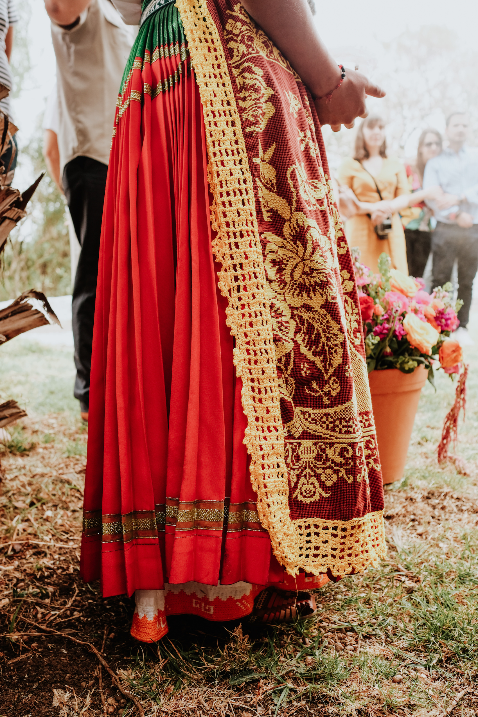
Q: The black trousers at (87, 271) vs the red pleated skirt at (167, 367): how much deeper into the scene is the first?
A: About 0.91 metres
Q: I need to know: is the leather huarache sandal at (281, 606) over 0.6 metres from the camera?
A: Yes
Q: depth of the person wearing sunglasses at (419, 209)
A: About 3.37 metres
Q: What's the extra depth of the flower arrangement at (406, 320) beyond point (277, 309)?
A: About 0.53 metres
Q: What depth would a depth sensor at the camera report for the terracotta flower pot at (394, 416)?
A: About 1.76 metres
